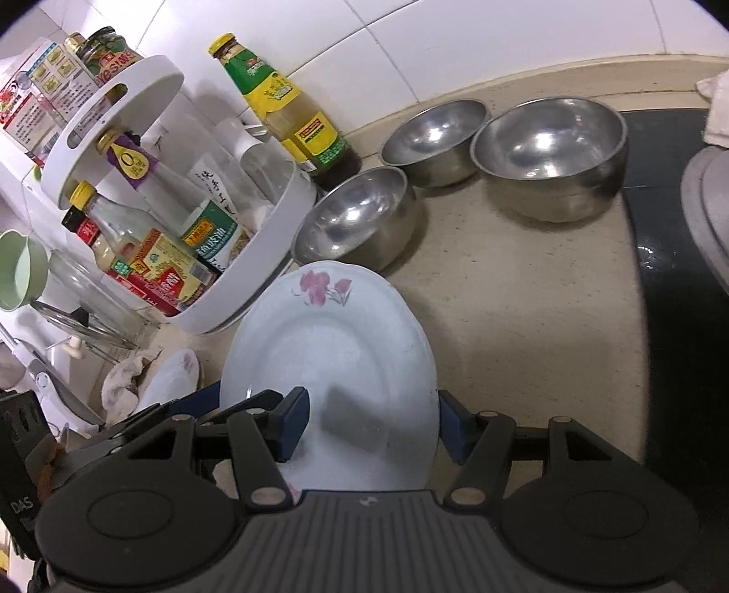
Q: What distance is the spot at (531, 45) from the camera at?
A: Estimated at 248 mm.
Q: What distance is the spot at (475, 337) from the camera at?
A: Estimated at 204 mm.
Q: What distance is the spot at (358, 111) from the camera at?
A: Estimated at 406 mm.
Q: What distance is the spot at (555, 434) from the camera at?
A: Estimated at 75 mm.
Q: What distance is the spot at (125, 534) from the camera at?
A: Estimated at 37 mm.
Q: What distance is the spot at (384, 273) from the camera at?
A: Estimated at 288 mm.
